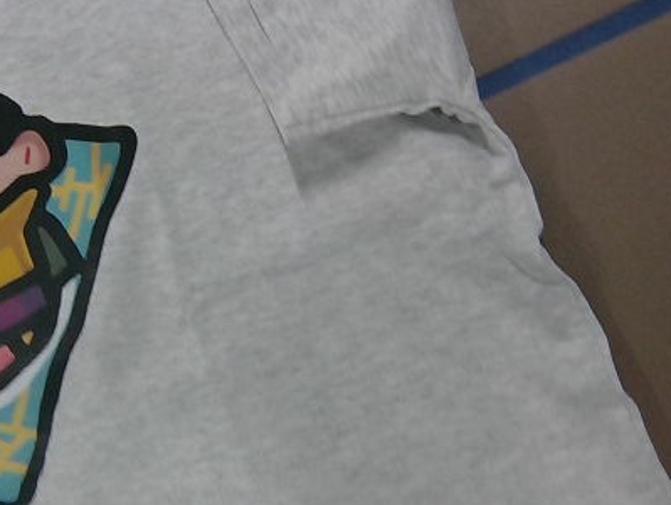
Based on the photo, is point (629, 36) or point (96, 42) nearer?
point (629, 36)

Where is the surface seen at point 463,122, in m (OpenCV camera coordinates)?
(0.052, -0.053, 0.322)

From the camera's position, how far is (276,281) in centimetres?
32.8

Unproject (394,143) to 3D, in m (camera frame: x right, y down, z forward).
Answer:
(0.024, -0.045, 0.326)

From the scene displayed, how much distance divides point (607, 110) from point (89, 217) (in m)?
0.225

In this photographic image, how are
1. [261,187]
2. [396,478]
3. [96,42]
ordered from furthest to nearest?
[96,42]
[261,187]
[396,478]

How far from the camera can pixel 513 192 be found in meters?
0.315

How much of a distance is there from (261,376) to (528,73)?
0.165 meters

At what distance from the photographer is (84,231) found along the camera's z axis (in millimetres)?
349

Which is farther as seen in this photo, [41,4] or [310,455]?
[41,4]

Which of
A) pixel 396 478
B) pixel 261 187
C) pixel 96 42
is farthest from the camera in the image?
pixel 96 42

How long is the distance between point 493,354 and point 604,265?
0.054m

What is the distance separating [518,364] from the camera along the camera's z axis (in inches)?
12.13

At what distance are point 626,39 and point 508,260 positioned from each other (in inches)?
3.86

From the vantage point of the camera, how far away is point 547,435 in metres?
0.303

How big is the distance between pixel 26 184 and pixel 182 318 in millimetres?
104

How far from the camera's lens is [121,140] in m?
0.350

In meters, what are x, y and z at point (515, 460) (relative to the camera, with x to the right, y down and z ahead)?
(0.068, 0.078, 0.304)

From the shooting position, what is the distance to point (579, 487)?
0.300 metres

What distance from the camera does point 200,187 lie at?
34.0 centimetres

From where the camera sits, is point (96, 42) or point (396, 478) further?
point (96, 42)

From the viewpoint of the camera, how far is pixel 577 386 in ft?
0.996

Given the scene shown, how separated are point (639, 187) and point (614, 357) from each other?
0.214 ft
